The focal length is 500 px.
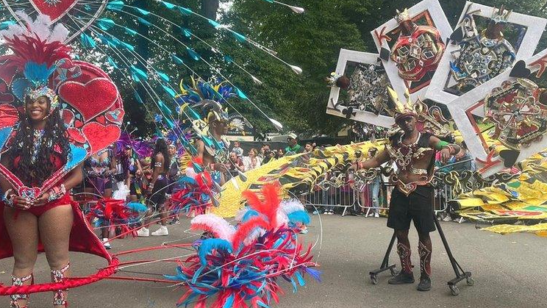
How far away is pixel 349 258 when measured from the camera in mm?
6824

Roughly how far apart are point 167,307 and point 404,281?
257 cm

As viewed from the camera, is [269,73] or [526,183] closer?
[526,183]

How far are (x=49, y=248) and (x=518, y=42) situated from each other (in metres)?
4.70

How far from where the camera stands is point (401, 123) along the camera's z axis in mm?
5191

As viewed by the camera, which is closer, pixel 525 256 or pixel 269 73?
pixel 525 256

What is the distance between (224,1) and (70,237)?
531 inches

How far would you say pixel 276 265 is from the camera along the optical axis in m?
3.29

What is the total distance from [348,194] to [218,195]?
6.62m

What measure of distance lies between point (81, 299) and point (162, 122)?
275cm

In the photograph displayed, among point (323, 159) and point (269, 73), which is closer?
point (323, 159)

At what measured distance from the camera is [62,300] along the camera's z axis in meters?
4.01

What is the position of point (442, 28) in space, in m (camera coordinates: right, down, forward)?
(1.94, -1.44, 5.74)

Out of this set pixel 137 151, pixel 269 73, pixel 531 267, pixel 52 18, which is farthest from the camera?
pixel 269 73

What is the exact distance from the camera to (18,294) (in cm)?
342

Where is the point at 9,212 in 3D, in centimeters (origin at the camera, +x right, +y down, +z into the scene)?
(-200, 44, 384)

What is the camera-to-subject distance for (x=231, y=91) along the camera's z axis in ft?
21.9

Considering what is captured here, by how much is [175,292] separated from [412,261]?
3.22m

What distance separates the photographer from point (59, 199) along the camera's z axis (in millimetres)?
3860

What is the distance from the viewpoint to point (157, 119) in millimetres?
7026

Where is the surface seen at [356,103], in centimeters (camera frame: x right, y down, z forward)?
(103, -63, 628)

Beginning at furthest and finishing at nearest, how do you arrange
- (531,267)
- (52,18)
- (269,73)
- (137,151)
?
(269,73) > (137,151) > (531,267) > (52,18)

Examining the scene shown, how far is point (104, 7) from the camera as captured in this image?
3800 millimetres
